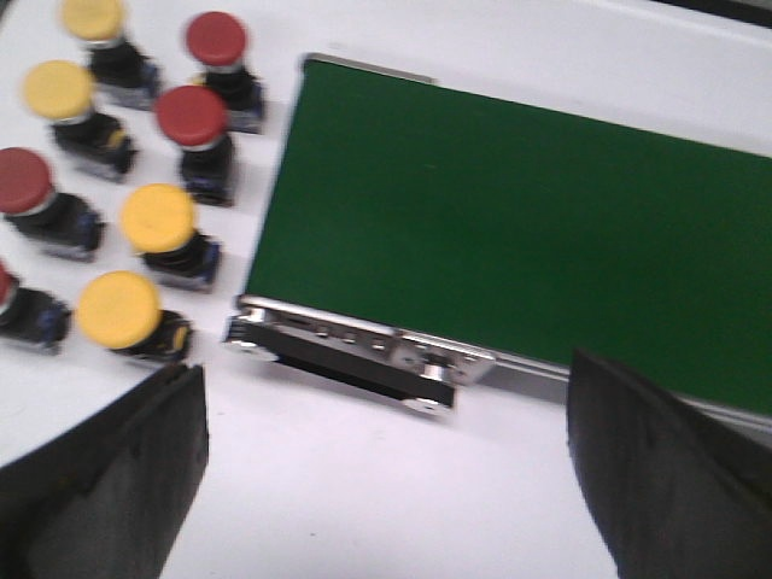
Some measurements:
### How far does the TCP still need to travel forward to reach the level of the red button located at 25,174 (cm)? Leave out the unit.
20.9

### how far r the fingers from the green conveyor belt
Report lengths in cm. Leave out the unit.
22.2

### lateral/vertical alignment correction for the red button located at 25,174
Report lengths in cm.
left by 18.1; up by 0.8

